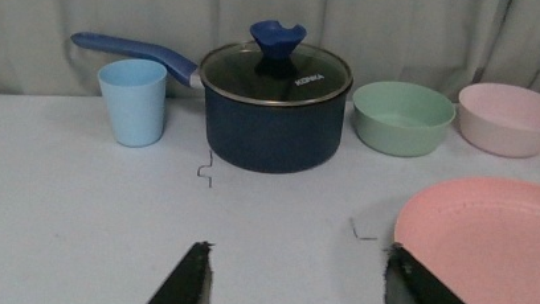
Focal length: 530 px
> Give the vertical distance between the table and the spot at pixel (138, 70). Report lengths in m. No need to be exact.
0.08 m
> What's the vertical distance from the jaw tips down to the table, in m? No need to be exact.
0.26 m
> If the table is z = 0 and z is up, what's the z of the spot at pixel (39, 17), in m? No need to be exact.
0.13 m
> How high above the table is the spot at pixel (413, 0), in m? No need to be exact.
0.15 m
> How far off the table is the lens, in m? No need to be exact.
0.33 m
